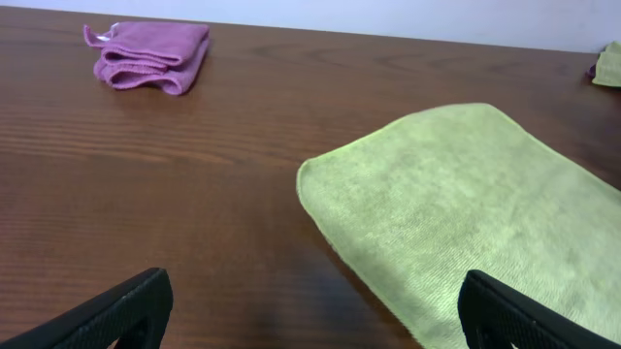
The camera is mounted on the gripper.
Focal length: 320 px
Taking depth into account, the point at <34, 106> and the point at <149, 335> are 39.5 cm apart.
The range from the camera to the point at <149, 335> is 8.5 cm.
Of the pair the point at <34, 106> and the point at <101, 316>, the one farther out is the point at <34, 106>.
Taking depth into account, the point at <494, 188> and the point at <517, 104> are 20.7 cm apart.
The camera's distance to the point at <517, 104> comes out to 45.4 cm.
